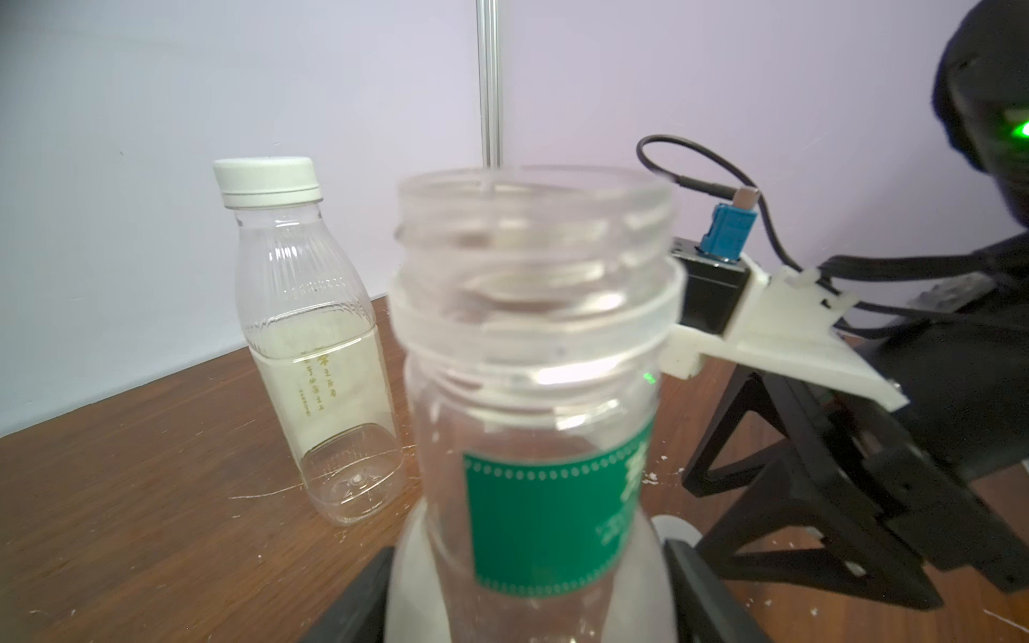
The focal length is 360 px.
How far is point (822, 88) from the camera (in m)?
0.428
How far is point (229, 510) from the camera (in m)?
0.250
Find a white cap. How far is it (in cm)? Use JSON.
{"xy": [266, 181], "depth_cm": 15.7}
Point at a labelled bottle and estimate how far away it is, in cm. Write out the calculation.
Position in the image: (302, 296)
Endpoints: (245, 158), (381, 507)
Apparent size = √((381 − 245)² + (507 − 158)²) = 375 px
Physical size ≈ 19.9 cm
Depth = focal length × physical size ÷ apparent size = 360 × 19.9 ÷ 375 = 19.1 cm
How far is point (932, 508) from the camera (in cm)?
11.2
